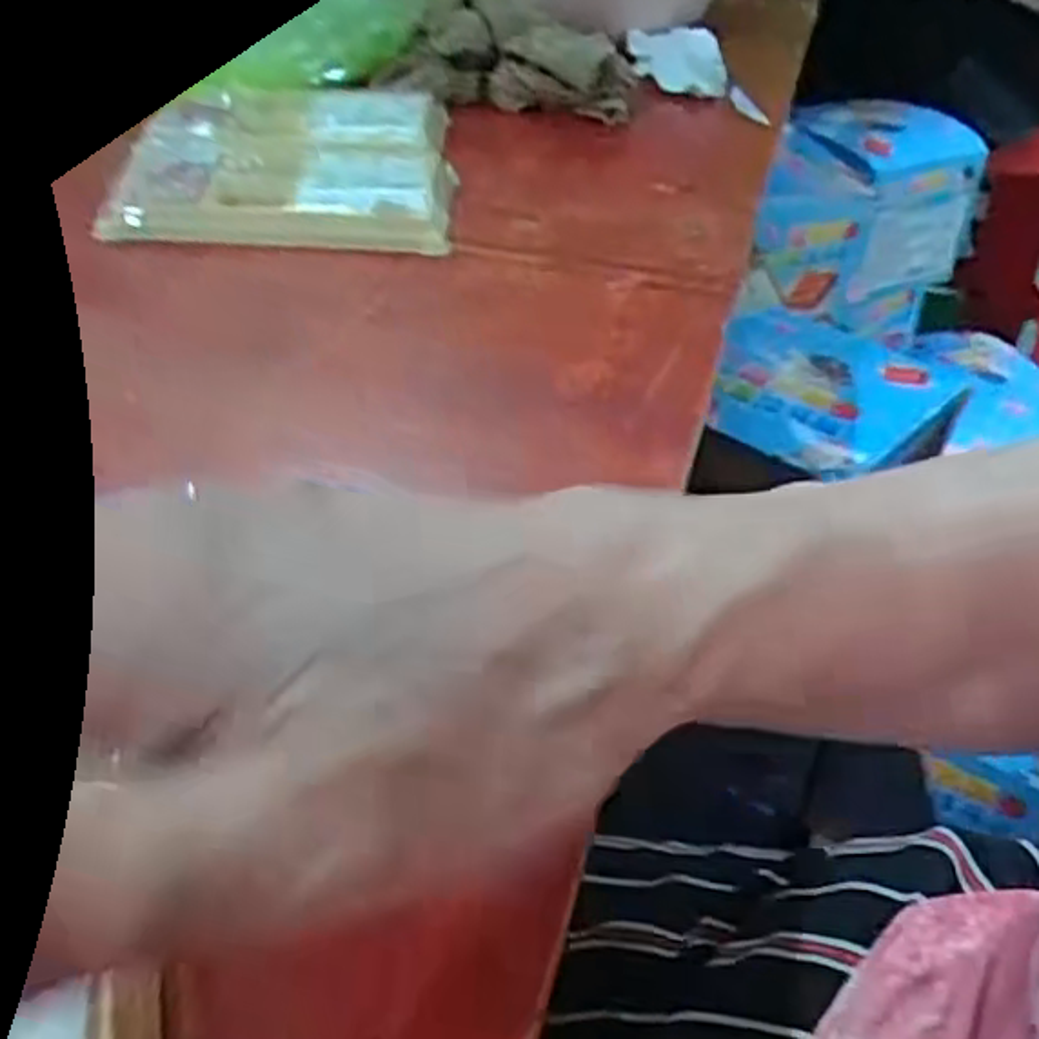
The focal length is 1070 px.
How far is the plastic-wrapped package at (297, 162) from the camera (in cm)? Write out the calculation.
Edges: (123, 162), (457, 178)
Real size ≈ 14.2 cm
Apparent size = √((457 - 123)² + (178 - 162)²) = 334 px
Distance from the camera = focal length × real size / apparent size = 1070 × 14.2 / 334 = 45.5 cm
